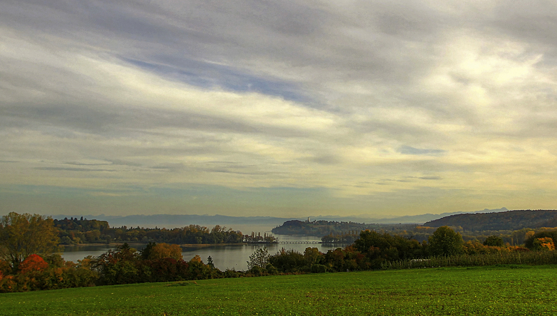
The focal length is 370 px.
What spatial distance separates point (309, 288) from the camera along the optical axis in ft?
73.3

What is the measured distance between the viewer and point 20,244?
5316 centimetres

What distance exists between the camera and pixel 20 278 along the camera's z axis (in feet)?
110

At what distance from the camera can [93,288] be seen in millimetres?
29726

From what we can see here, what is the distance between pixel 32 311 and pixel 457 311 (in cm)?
1811

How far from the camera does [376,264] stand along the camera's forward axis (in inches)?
1939

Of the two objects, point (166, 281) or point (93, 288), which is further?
point (166, 281)

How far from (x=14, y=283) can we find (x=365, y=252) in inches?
1672

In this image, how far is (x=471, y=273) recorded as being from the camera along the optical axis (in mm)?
26154

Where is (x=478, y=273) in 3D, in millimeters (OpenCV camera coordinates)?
(13921, 8103, 25716)

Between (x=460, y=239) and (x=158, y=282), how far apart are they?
4239cm

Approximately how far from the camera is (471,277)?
23055 mm

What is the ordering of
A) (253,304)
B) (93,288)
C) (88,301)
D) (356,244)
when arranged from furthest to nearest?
(356,244) → (93,288) → (88,301) → (253,304)

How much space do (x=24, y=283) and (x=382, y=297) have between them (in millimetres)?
32886

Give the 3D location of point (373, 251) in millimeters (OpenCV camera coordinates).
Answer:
(13578, 13526, 52900)

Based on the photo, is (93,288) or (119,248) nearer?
(93,288)

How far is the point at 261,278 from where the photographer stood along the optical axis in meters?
33.7

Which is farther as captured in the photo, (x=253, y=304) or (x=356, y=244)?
(x=356, y=244)

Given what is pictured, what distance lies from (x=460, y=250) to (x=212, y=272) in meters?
34.8

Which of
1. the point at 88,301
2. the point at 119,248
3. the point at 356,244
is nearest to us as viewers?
the point at 88,301

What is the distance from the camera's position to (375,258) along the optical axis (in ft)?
169

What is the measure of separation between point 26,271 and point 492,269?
44.8 m

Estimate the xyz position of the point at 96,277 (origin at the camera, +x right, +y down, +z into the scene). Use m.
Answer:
(-18.70, 12.26, 37.55)
